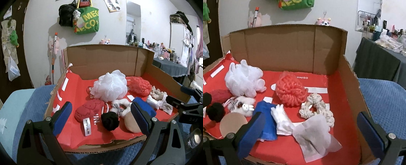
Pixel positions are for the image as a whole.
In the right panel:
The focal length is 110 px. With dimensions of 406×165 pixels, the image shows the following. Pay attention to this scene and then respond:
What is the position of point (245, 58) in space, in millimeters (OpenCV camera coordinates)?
(-192, -78, 320)

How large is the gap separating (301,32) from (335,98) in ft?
0.595

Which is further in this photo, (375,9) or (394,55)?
(375,9)

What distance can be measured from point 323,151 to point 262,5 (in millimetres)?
1319

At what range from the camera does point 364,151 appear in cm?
10.5

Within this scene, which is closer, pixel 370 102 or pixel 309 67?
pixel 370 102

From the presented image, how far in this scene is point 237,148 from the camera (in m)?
0.056

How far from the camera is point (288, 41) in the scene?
11.07 inches

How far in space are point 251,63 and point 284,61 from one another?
117 millimetres

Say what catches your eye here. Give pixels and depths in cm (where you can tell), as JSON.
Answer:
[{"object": "blue cloth", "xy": [267, 118], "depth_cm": 16.8}, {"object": "blue textured cover", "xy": [397, 118], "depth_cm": 17.2}, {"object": "knitted scrunchie", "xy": [317, 109]}, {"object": "white glove", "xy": [281, 120], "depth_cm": 15.8}, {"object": "tissue", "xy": [315, 136], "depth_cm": 13.7}, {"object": "dark cloth", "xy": [401, 67], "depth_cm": 45.9}]

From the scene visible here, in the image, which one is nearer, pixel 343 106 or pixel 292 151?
pixel 292 151

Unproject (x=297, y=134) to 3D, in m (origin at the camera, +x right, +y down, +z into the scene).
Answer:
(-0.012, 0.076, 0.150)

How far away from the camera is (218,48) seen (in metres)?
1.167

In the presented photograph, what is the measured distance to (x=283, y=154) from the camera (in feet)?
0.427

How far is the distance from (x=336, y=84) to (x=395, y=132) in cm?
17.7

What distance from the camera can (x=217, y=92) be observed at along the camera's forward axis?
0.190 meters

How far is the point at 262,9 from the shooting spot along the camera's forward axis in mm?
954

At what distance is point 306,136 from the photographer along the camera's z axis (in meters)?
0.142
